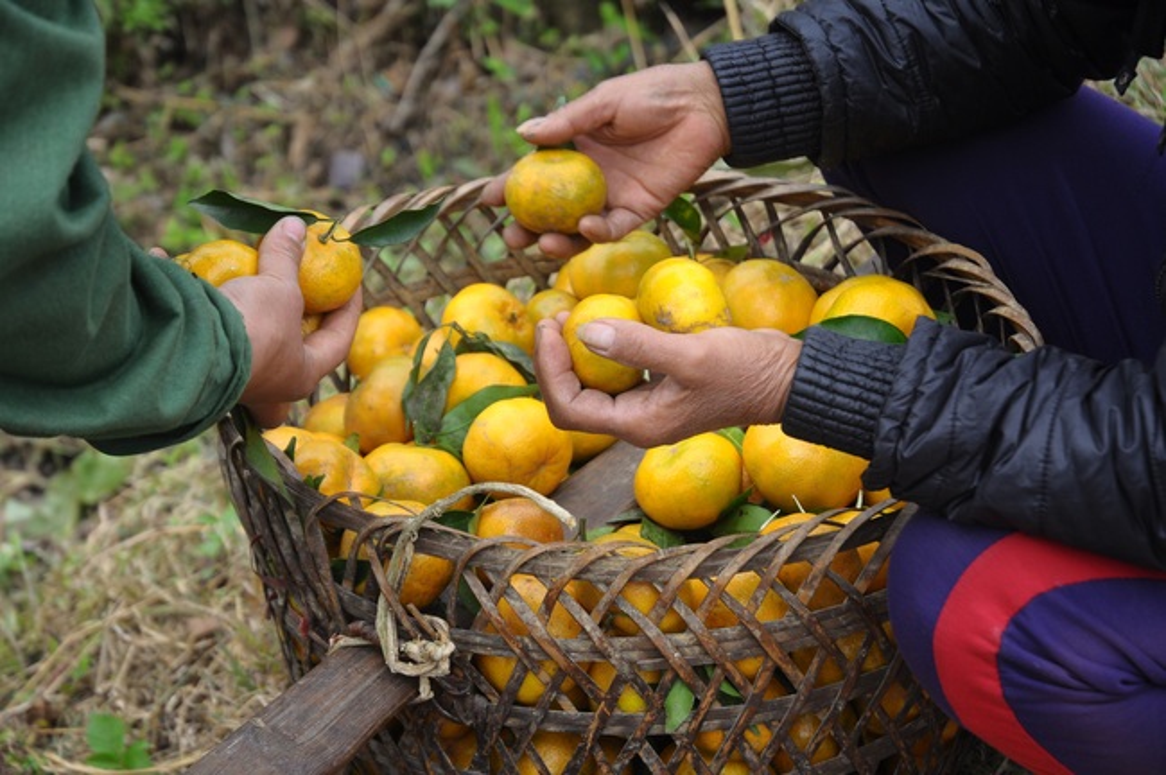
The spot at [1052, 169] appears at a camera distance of 122.0 centimeters.
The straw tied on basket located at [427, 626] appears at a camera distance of 102.7 centimeters.
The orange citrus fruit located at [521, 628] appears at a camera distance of 103.7 centimeters.
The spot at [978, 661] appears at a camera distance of 95.7 centimeters.
